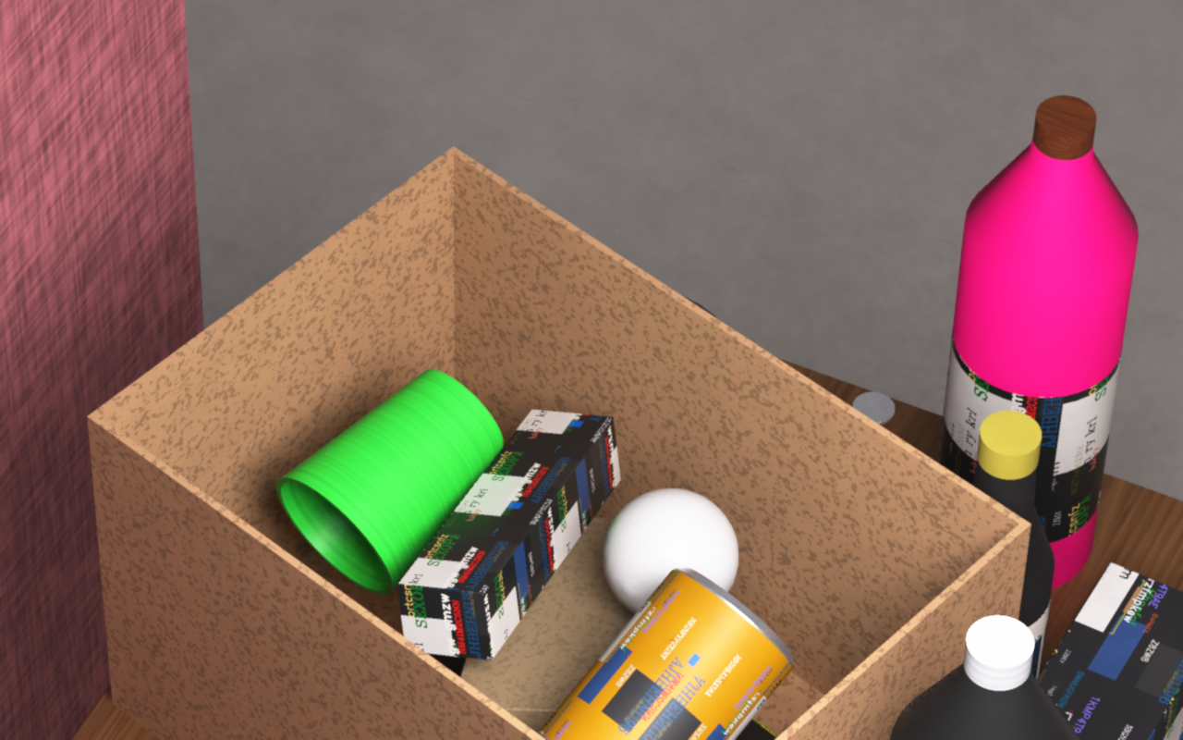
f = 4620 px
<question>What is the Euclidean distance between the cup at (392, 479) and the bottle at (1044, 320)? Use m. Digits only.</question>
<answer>0.34</answer>
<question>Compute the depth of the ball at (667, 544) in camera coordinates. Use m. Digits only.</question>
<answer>2.23</answer>
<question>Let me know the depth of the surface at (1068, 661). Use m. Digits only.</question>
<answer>2.35</answer>
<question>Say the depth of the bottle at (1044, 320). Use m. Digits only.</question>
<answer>2.32</answer>
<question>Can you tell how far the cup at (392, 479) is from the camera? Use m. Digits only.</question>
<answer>2.29</answer>
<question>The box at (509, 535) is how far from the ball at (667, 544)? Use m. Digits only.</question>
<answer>0.08</answer>
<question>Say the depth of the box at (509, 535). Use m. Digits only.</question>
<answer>2.27</answer>
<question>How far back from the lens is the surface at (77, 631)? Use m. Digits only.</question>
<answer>2.79</answer>
